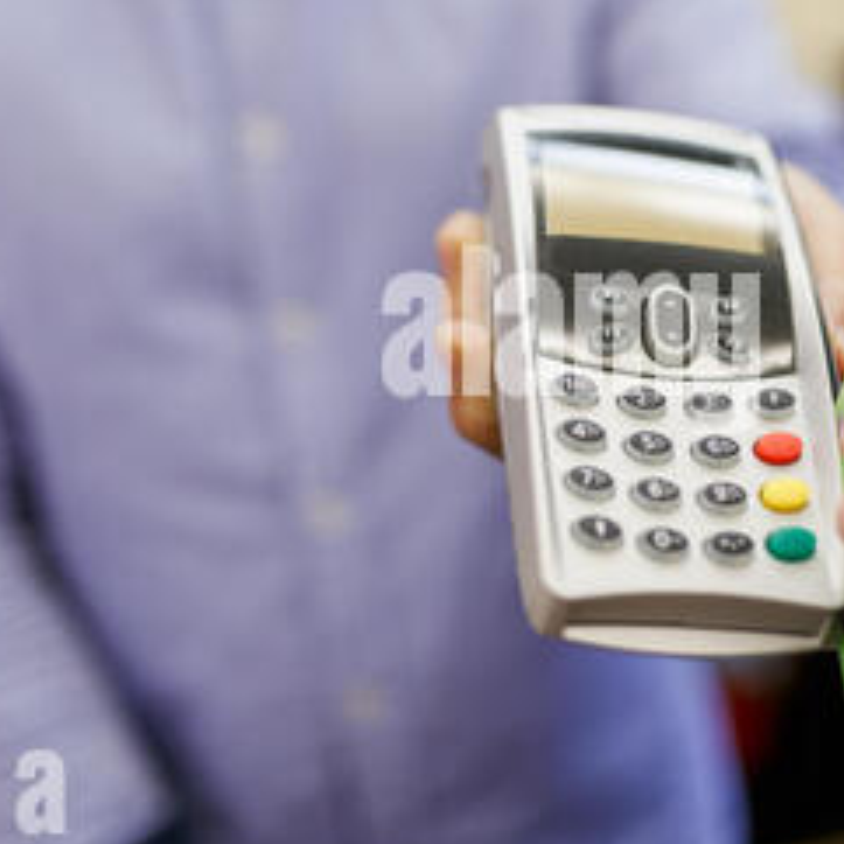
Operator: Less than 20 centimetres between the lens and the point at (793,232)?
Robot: No
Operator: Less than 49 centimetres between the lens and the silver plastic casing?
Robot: Yes
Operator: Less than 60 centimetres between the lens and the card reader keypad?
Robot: Yes
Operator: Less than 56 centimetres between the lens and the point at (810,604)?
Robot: Yes
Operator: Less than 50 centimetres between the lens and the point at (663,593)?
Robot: Yes
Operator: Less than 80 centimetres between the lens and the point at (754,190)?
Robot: Yes
